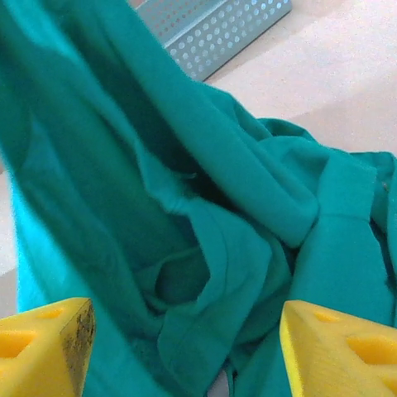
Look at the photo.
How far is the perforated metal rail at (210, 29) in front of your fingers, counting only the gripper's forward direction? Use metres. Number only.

0.44

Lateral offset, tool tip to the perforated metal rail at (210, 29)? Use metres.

0.03 to the right

